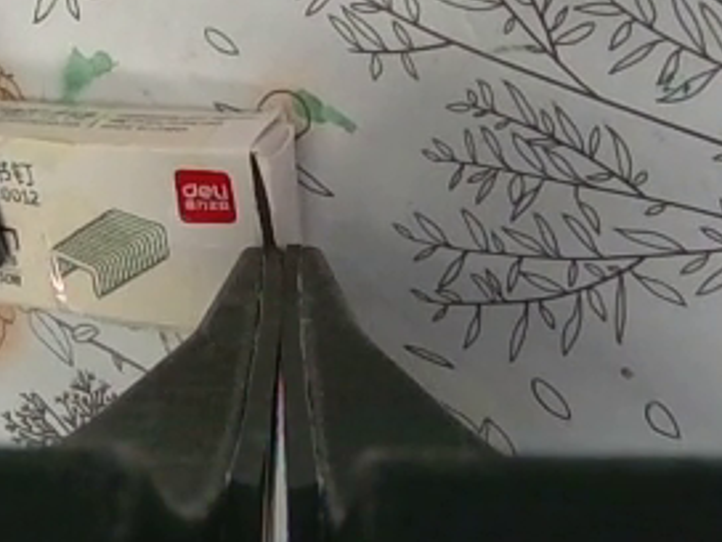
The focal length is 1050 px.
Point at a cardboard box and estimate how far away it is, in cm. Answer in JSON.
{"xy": [128, 208], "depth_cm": 15.3}
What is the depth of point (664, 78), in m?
0.133
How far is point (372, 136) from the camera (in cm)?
15.2
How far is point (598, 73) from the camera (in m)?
0.137
